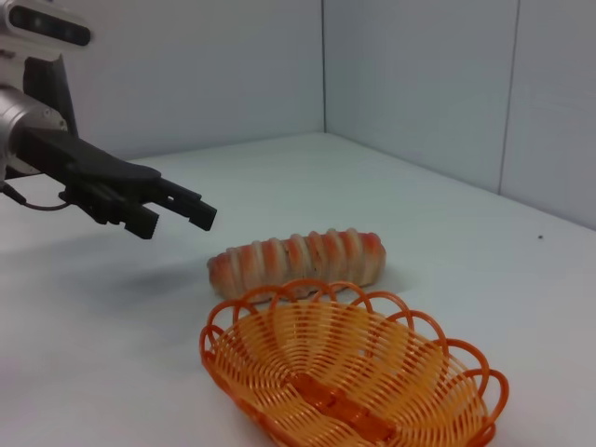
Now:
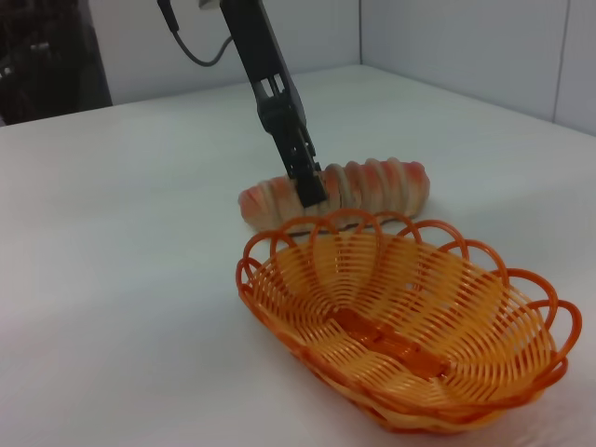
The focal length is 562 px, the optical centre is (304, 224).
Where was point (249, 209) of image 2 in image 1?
[216, 275]
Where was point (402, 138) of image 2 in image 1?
[362, 206]
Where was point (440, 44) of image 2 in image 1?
[397, 118]
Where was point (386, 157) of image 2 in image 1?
[345, 228]
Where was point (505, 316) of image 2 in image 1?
[445, 383]
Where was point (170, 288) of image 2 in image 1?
[137, 353]
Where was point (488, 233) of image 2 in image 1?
[437, 301]
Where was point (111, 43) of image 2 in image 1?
[85, 108]
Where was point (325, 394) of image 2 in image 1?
out of view
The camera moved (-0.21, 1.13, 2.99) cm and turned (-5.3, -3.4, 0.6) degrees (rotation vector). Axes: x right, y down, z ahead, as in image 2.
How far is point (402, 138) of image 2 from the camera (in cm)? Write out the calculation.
Same point in image 1: (362, 206)
Lens distortion: small
Without the rotation = (362, 206) rotated by (5.3, 3.4, -0.6) degrees = (396, 152)
Disparity in y = 152 − 138 = 14 px
Pixels from centre = 152 − 224 = -72 px
Depth = (focal length × move down − pixels from centre × move ahead) / disparity = (562 × 1.13 − (-72) × 2.99) / 14 = (635.06 − (-215.28)) / 14 = 850.34 / 14 = 60.7 cm
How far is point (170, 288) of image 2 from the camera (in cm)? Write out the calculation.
Same point in image 1: (137, 353)
Lens distortion: small
Without the rotation = (137, 353) rotated by (5.3, 3.4, -0.6) degrees = (176, 299)
Disparity in y = 299 − 288 = 11 px
Pixels from centre = 299 − 224 = 75 px
Depth = (focal length × move down − pixels from centre × move ahead) / disparity = (562 × 1.13 − 75 × 2.99) / 11 = (635.06 − 224.25) / 11 = 410.81 / 11 = 37.3 cm
